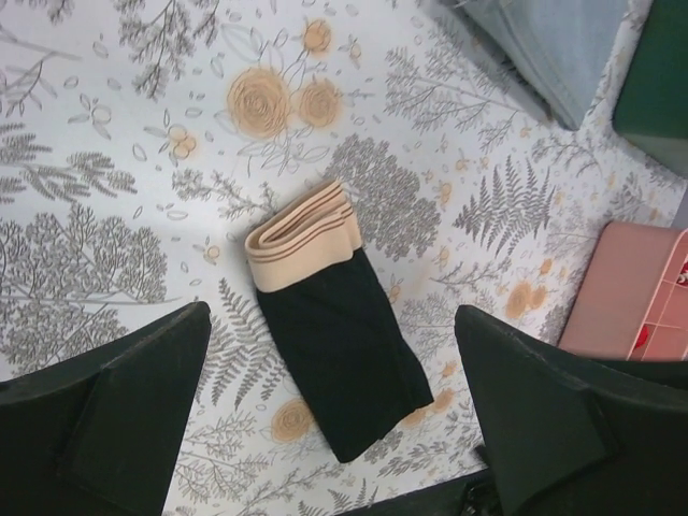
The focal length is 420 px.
### Should the end effector go left or right so it's aligned with the black fabric at pixel x=357, y=373?
Right.

### Is the pointing axis of your fingers within 40 millimetres of the beige waistband?
Nope.

